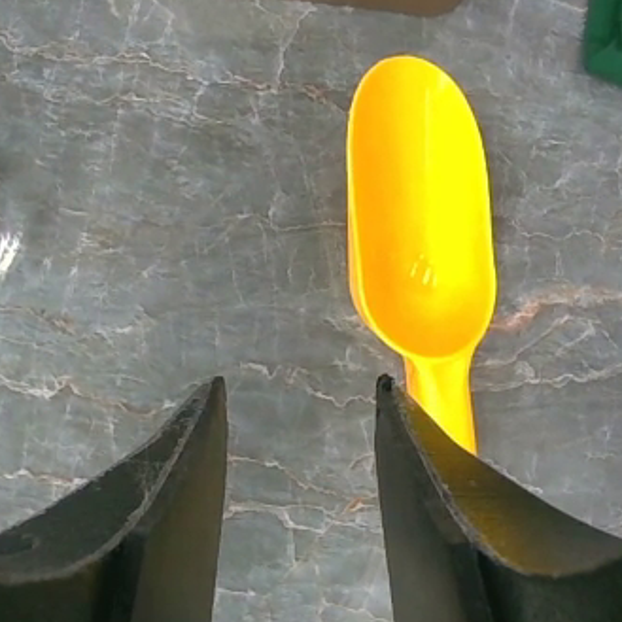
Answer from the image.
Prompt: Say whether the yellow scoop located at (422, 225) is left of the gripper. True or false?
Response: False.

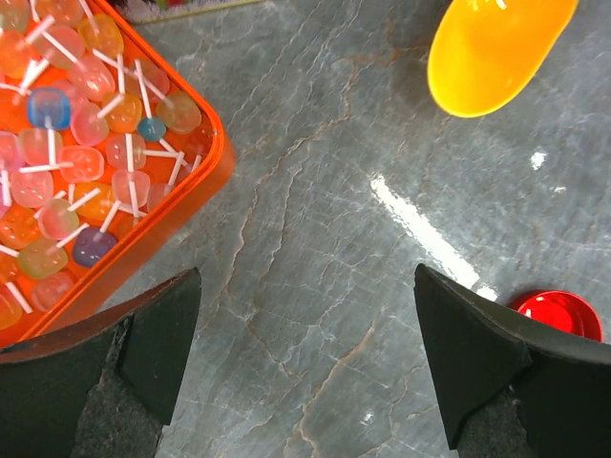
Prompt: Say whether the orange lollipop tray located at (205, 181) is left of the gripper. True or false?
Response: True.

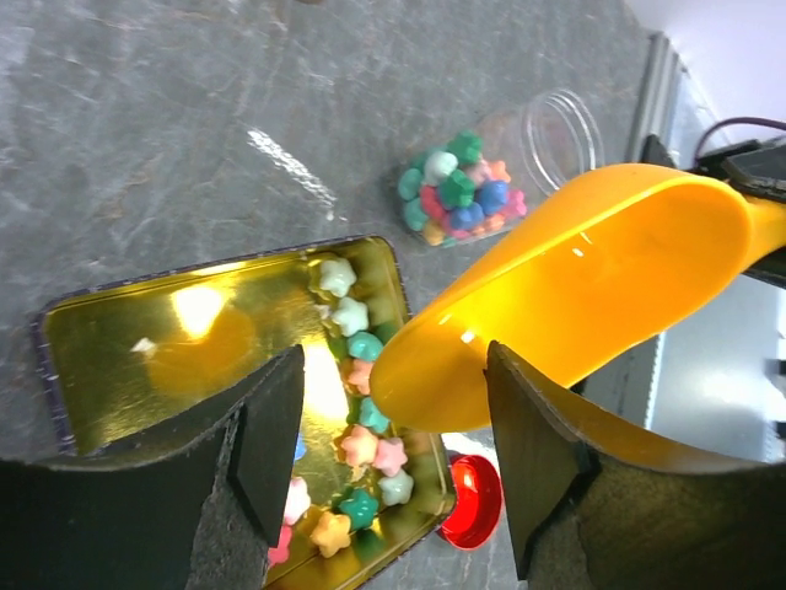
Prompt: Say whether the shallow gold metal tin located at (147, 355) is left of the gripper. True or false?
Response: True.

